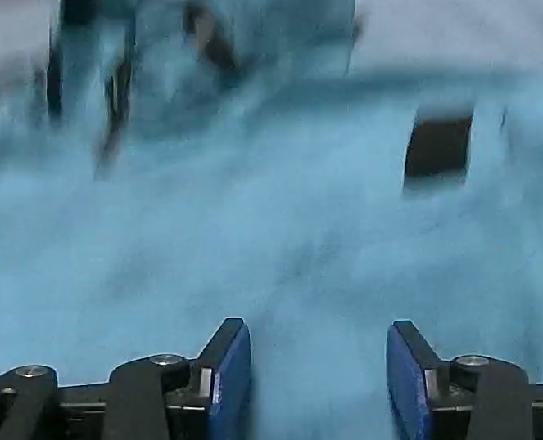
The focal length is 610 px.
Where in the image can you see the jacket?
(183, 240)

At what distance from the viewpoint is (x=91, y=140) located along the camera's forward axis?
1.346 ft

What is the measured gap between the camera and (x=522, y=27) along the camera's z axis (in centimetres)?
47.1

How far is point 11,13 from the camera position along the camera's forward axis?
896mm

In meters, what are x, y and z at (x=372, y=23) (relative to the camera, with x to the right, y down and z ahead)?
(0.093, -0.184, 0.547)

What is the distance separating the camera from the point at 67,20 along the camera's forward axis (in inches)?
19.05

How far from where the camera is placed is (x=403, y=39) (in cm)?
49.9

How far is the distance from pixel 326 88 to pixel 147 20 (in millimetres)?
149

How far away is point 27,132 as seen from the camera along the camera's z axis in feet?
1.366

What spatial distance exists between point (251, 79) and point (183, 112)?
2.15 inches

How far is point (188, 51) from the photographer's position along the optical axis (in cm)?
41.6

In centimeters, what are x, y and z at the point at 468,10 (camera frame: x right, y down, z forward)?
(18.4, -19.8, 53.1)

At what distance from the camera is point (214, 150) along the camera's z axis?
1.203 ft
